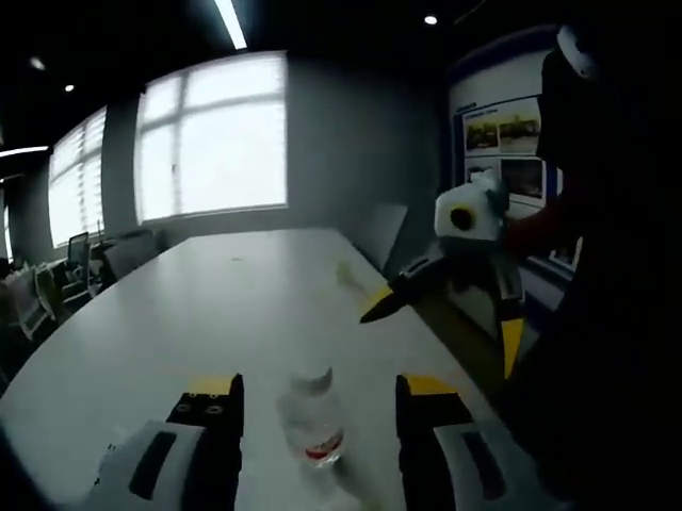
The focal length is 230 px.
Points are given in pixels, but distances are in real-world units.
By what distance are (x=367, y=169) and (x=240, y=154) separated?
1.188 meters

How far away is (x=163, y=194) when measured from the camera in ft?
6.093

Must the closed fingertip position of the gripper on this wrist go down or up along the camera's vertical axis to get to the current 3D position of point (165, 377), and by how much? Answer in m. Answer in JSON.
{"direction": "down", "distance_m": 0.185}

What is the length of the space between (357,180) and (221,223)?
1.320 meters

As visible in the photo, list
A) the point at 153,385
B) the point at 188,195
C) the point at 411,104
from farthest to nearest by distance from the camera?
the point at 188,195 > the point at 411,104 > the point at 153,385

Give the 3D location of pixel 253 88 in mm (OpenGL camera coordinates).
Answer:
(-770, 1781, -1577)

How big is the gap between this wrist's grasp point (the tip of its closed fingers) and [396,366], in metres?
0.362

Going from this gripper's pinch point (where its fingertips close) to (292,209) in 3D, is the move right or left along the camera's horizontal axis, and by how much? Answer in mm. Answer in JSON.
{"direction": "left", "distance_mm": 341}

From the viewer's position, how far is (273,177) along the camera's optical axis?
1.896m

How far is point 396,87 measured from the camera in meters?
1.517

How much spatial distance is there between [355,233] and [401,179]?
0.646 m

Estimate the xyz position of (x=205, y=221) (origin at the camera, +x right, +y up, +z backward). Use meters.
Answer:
(-1.241, 0.481, -1.935)

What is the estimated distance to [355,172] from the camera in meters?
1.807

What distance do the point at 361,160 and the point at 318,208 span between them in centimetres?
57.1

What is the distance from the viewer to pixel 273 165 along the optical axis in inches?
73.29

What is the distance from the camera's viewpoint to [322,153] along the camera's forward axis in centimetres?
175.0

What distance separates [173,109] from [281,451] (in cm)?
294.7

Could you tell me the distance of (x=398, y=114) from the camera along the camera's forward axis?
1613 mm

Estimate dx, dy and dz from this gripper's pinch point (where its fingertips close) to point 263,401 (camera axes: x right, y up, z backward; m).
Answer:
(-0.119, -0.183, -0.218)

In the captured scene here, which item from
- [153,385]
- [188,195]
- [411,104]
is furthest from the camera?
[188,195]

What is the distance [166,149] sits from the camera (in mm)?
1694

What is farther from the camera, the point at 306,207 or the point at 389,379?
the point at 306,207

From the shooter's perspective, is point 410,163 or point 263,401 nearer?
point 263,401

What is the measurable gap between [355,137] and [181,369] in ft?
6.462

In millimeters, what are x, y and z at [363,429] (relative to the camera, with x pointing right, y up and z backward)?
(50, -246, -287)

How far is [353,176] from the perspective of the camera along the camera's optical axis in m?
1.816

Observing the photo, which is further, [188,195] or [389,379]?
[188,195]
